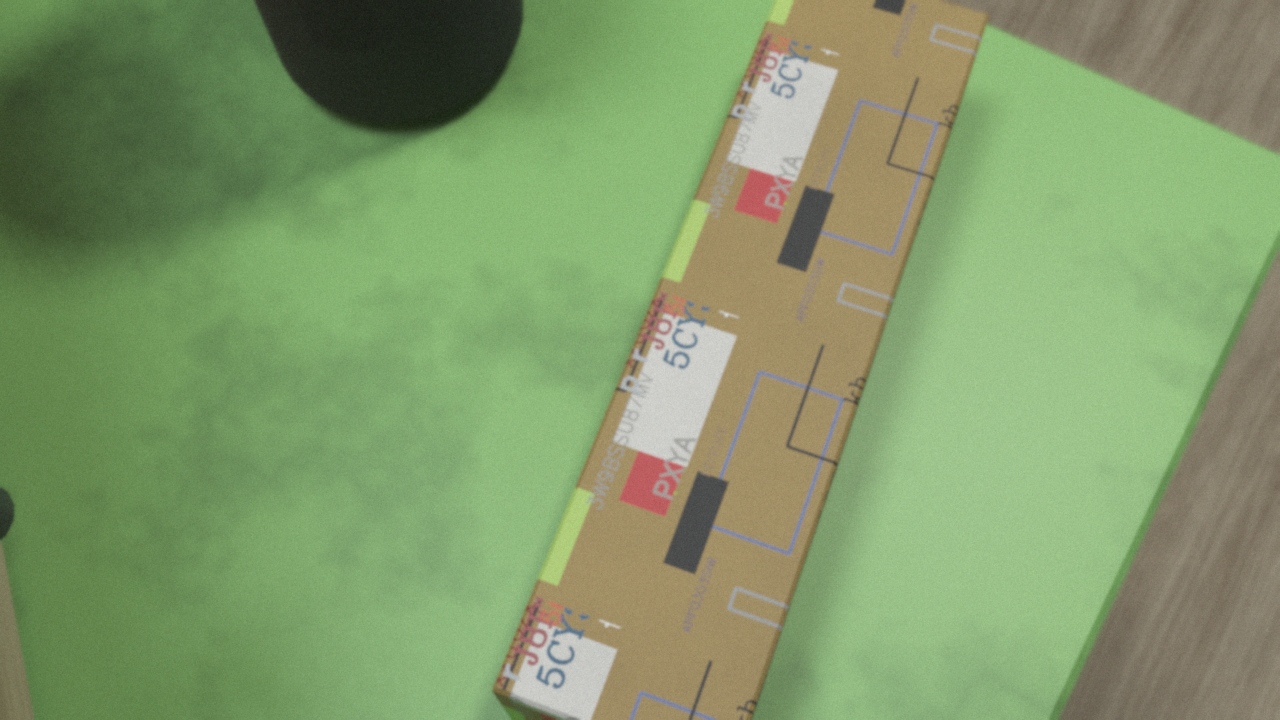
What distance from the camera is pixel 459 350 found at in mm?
327

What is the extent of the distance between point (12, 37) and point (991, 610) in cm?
27.5

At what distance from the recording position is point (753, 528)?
27.1cm

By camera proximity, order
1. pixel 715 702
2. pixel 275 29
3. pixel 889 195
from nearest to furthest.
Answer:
pixel 715 702 < pixel 889 195 < pixel 275 29

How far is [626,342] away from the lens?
0.33m

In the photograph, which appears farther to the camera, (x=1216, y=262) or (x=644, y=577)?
(x=1216, y=262)

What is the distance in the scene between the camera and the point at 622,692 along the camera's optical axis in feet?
0.85

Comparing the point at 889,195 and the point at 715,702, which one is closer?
the point at 715,702

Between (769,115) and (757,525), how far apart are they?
0.09 metres

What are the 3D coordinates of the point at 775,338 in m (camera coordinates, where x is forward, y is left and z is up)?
(0.286, -0.027, 0.004)

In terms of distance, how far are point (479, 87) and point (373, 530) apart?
0.11 meters

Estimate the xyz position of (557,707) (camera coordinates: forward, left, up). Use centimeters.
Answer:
(25.9, 1.5, -6.2)

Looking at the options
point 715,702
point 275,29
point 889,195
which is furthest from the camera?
point 275,29

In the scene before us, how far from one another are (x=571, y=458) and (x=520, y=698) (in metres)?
0.07

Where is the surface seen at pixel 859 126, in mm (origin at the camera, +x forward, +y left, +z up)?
(304, -46, 49)

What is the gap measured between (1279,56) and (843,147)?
3.574ft

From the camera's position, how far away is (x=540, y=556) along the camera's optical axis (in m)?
0.31

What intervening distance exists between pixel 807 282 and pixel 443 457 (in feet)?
0.29

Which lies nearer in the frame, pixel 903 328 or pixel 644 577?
pixel 644 577

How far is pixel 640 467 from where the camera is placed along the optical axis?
276mm

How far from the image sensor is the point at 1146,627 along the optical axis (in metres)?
1.05

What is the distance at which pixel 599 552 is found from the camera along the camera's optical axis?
27.0 centimetres

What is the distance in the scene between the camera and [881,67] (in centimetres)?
31.0
